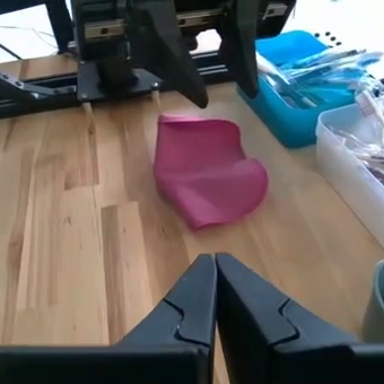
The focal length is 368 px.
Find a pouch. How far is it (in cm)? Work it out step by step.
Pixel: (205, 169)
Edge pixels: (154, 170), (268, 178)
Span in the image = sqrt((268 - 154)^2 + (178 - 170)^2) = 114 px
True span ≈ 13.5 cm
Depth = focal length * true span / span in the image = 368 * 13.5 / 114 = 43.6 cm
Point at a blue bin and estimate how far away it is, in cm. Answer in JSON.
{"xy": [301, 79], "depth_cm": 49.8}
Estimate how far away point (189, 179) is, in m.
0.421
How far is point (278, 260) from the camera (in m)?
0.372
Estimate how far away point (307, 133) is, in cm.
45.7
